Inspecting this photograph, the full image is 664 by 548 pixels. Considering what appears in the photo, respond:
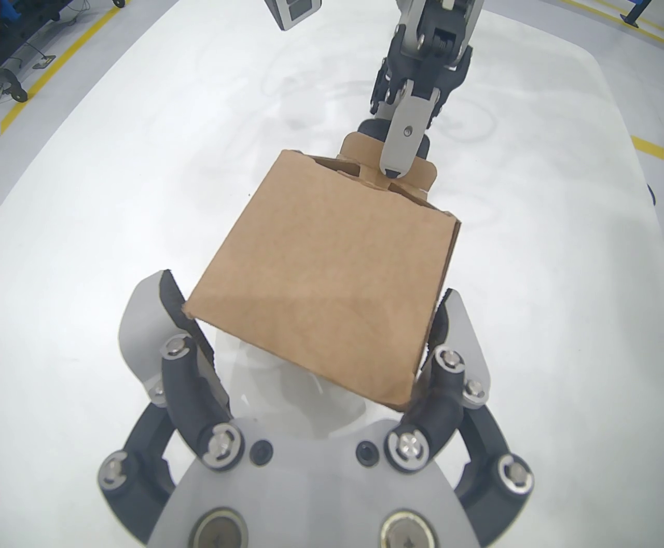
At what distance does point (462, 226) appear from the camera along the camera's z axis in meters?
0.194

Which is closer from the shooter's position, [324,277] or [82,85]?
[324,277]

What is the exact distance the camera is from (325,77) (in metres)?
0.246

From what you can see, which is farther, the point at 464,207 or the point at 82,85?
the point at 82,85

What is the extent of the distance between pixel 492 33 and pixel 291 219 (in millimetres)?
438

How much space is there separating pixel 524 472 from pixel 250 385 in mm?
131

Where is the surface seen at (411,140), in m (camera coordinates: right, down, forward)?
(0.062, -0.091, 0.161)

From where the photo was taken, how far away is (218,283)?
0.296 feet

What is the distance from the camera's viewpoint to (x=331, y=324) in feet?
0.274

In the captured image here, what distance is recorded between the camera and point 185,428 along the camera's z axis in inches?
2.49

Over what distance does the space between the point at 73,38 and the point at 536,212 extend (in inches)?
98.20

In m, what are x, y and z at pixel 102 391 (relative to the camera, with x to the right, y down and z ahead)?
(-0.131, 0.069, 0.143)

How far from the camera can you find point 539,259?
0.188 m

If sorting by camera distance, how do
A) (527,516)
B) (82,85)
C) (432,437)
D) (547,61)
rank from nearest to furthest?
(432,437) → (527,516) → (547,61) → (82,85)

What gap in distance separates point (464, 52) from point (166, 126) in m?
0.236

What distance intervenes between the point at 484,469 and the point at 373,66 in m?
0.339

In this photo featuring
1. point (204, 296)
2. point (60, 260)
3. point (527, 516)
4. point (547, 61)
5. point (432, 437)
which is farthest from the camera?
point (547, 61)

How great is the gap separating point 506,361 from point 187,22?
47.9 centimetres

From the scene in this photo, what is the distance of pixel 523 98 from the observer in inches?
10.04

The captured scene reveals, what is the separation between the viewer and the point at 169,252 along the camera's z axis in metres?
0.176

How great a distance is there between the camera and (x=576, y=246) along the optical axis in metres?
0.194

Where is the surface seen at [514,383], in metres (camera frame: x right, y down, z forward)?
(0.129, 0.069, 0.156)

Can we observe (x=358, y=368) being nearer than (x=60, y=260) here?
Yes
